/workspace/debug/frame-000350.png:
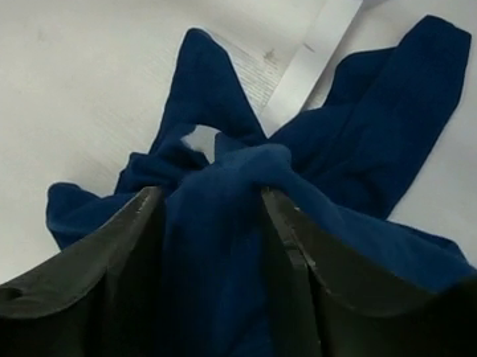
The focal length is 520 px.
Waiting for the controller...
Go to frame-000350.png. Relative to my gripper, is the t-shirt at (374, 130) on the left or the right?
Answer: right
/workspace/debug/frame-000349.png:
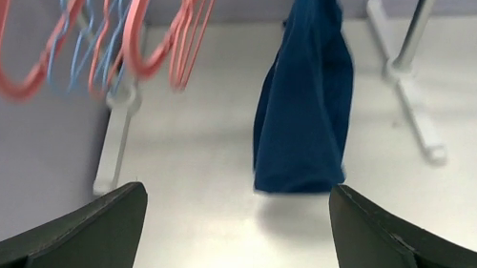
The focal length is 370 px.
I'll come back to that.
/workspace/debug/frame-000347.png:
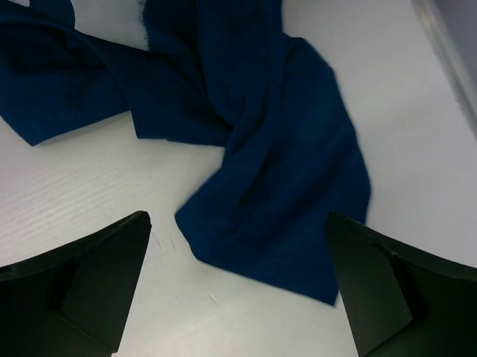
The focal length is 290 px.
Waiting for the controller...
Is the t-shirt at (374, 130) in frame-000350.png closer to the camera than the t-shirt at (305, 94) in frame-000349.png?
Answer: nope
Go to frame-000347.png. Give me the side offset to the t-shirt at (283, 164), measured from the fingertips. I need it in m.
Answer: right 0.037 m
